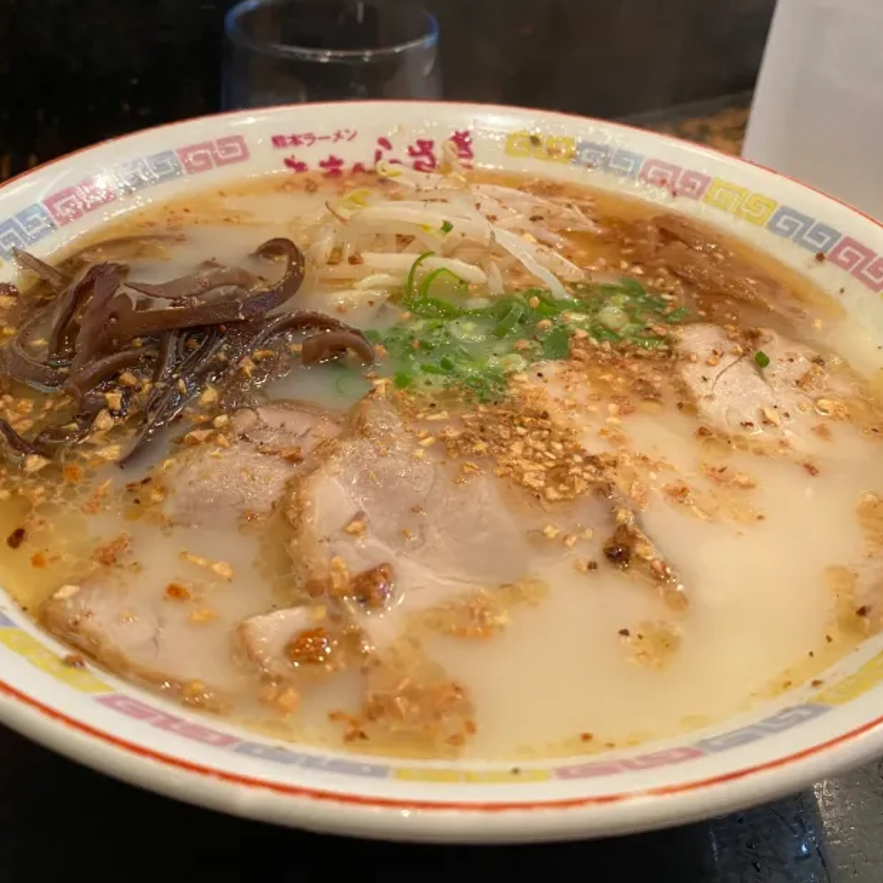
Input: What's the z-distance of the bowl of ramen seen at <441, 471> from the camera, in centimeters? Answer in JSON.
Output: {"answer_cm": 27.5}
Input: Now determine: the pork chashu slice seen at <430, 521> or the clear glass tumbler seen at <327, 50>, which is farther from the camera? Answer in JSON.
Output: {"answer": "clear glass tumbler"}
